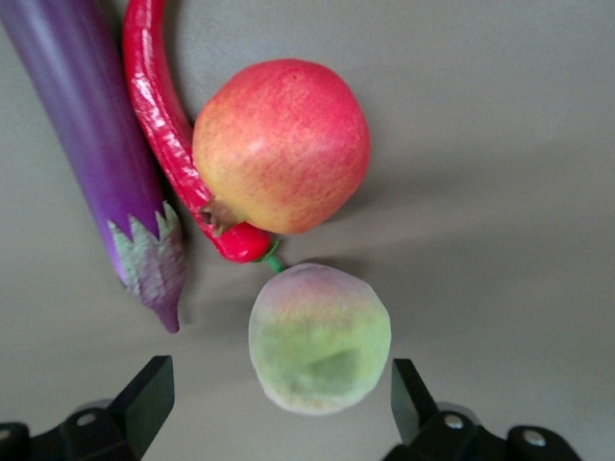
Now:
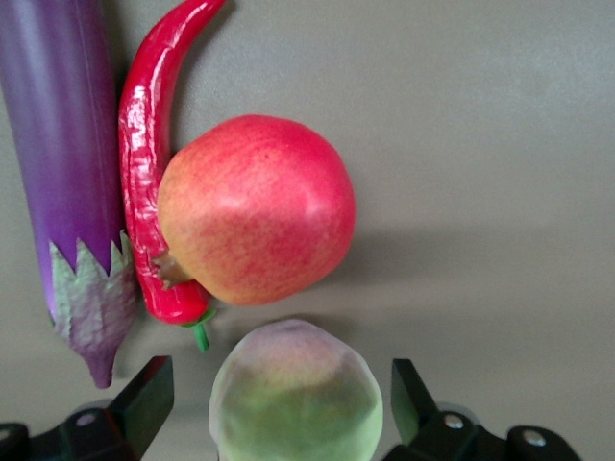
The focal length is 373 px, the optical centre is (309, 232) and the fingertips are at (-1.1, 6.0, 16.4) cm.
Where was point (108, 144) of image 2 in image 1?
[133, 130]
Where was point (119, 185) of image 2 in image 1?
[155, 163]
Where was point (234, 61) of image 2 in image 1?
[221, 32]
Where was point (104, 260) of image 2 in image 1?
[153, 228]
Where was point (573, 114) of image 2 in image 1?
[573, 18]
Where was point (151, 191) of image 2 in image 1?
[184, 160]
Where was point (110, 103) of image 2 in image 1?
[125, 93]
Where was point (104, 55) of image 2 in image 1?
[114, 53]
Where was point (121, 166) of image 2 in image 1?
[152, 147]
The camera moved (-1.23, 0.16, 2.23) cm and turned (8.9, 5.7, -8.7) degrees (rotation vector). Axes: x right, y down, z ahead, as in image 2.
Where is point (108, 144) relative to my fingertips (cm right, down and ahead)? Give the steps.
Same point in image 1: (133, 130)
Lens distortion: small
Without the rotation = (133, 130) rotated by (-8.9, -5.7, 8.7) degrees = (107, 158)
Disparity in y = 158 - 144 = 14 px
Pixels from centre = 158 - 232 = -74 px
Depth = (focal length * move down - pixels from centre * move ahead) / disparity = (373 * 0.16 - (-74) * 2.23) / 14 = (59.68 - (-165.02)) / 14 = 224.7 / 14 = 16.1 cm
Right of the camera = (x - centre x) * depth / focal length = (108 - 309) * 16.1 / 373 = -8.7 cm
Down from the camera = (y - centre y) * depth / focal length = (144 - 232) * 16.1 / 373 = -3.8 cm
From the fingertips = (right, down, depth) - fingertips = (-8.7, -3.8, 16.1) - (-1.1, 6.0, 16.4) = (-7.6, -9.8, -0.3) cm
Between the fingers? no
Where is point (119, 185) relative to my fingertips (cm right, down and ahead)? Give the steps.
Same point in image 1: (155, 163)
Lens distortion: small
Without the rotation = (155, 163) rotated by (-8.9, -5.7, 8.7) degrees = (122, 194)
Disparity in y = 194 - 185 = 9 px, too small to triangulate
Estimated depth: about 16.8 cm
Right of the camera = (x - centre x) * depth / focal length = (119 - 309) * 16.8 / 373 = -8.6 cm
Down from the camera = (y - centre y) * depth / focal length = (185 - 232) * 16.8 / 373 = -2.1 cm
From the fingertips = (right, down, depth) - fingertips = (-8.6, -2.1, 16.8) - (-1.1, 6.0, 16.4) = (-7.5, -8.1, 0.4) cm
Between the fingers? no
